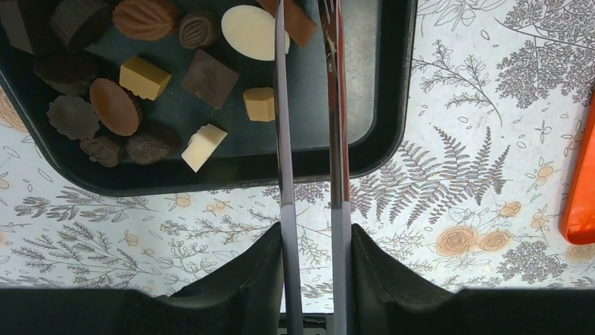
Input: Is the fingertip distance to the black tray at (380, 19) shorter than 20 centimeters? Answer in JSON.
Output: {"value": true}
